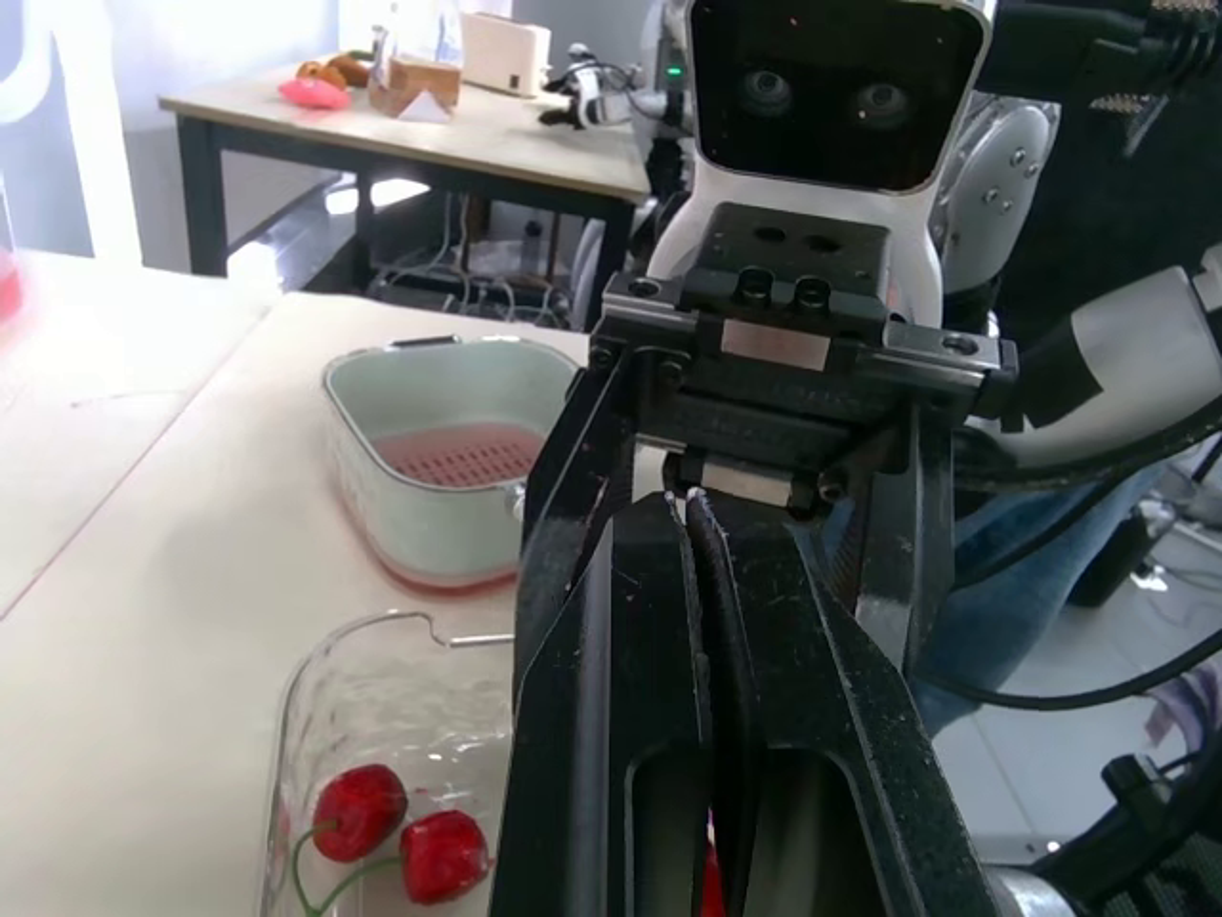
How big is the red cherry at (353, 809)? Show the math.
Actual size: about 2.7 cm
Edge pixels: (328, 784), (384, 840)
Apparent size = sqrt((384 - 328)^2 + (840 - 784)^2) = 79 px
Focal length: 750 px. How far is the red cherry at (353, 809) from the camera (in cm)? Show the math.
Distance from the camera = focal length * actual size / apparent size = 750 * 2.7 / 79 = 25.6 cm
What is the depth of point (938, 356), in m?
0.127
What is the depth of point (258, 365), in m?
0.535
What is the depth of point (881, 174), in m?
0.128
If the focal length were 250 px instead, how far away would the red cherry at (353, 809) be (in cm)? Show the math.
Distance from the camera = focal length * actual size / apparent size = 250 * 2.7 / 79 = 8.5 cm
